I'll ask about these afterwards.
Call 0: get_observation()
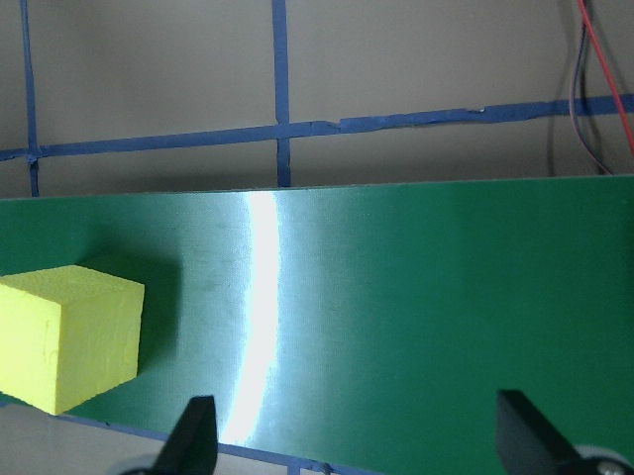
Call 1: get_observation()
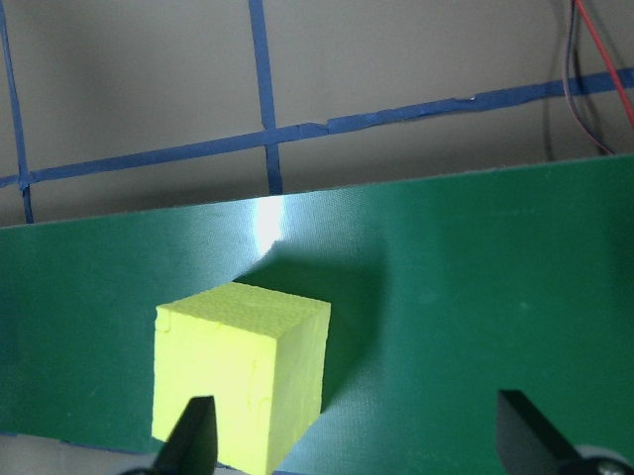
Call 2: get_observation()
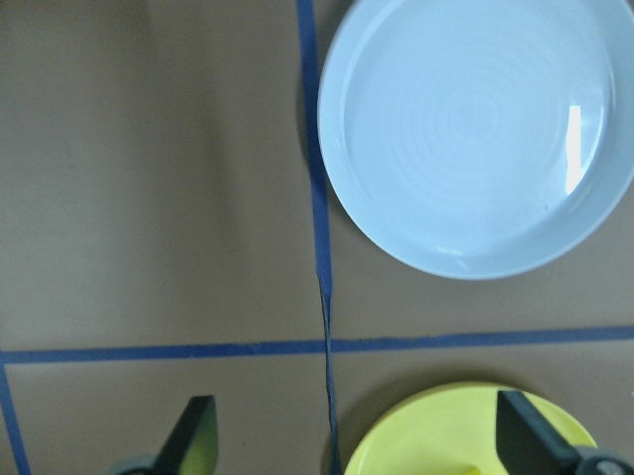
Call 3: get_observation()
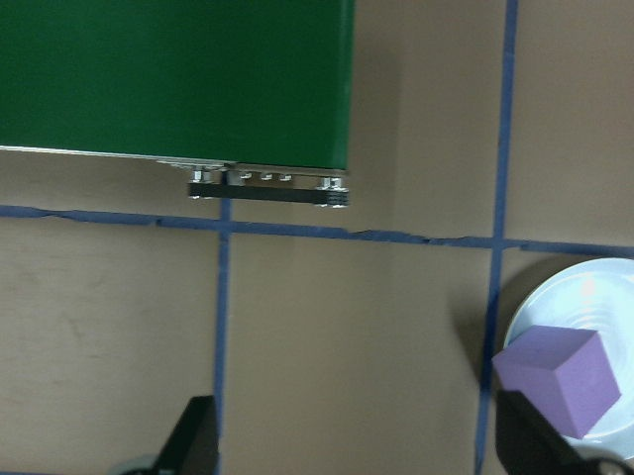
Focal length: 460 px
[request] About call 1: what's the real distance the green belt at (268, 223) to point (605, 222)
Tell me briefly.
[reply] It's about 152 millimetres.
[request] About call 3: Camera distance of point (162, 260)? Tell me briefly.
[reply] Estimated at 402 millimetres.
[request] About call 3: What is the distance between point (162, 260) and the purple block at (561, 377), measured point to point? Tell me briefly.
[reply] 334 millimetres or so.
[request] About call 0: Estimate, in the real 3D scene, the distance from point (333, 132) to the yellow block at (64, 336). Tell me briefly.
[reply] Roughly 199 millimetres in a straight line.
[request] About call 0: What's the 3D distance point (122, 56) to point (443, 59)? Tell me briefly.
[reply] Just about 249 millimetres.
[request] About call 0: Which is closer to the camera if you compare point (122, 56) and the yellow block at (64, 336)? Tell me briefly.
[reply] Closer: the yellow block at (64, 336)
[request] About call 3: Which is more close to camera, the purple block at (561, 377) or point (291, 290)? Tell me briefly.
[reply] The purple block at (561, 377) is in front.
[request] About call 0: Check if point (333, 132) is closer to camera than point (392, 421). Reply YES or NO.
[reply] NO.
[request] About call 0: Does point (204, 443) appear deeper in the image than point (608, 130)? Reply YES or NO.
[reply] NO.
